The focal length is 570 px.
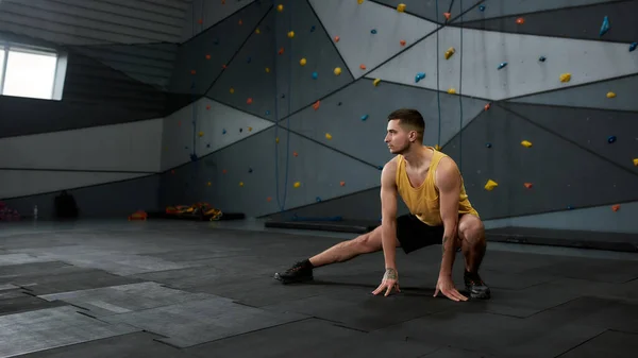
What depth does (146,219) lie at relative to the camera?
30.8ft

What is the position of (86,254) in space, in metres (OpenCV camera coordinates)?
(-1.87, 0.61, 4.62)

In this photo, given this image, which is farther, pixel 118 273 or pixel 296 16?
pixel 296 16

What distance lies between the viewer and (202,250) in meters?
5.01

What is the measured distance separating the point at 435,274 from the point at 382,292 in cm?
83

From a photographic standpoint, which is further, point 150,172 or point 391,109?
point 150,172

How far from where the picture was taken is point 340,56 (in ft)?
26.0

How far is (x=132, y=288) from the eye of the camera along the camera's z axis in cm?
313

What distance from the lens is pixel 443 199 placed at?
2.82 metres

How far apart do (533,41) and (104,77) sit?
283 inches

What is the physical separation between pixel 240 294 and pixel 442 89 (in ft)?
15.2

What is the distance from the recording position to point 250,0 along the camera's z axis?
9.23m

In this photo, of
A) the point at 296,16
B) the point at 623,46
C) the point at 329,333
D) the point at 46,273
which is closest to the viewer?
the point at 329,333

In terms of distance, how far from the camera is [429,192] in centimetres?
287

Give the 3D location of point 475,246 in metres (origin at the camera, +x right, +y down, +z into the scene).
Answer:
(0.77, 0.34, 2.84)

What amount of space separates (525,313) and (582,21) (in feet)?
14.4

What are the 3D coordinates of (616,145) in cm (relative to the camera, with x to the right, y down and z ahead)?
(292, -33, 565)

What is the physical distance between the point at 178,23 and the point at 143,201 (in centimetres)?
335

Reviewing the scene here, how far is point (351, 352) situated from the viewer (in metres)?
1.92

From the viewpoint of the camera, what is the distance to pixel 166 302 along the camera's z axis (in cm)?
277

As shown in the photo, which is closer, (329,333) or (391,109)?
(329,333)

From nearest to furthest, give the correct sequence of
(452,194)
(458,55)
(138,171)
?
1. (452,194)
2. (458,55)
3. (138,171)

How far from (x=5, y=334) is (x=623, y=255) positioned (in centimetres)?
441
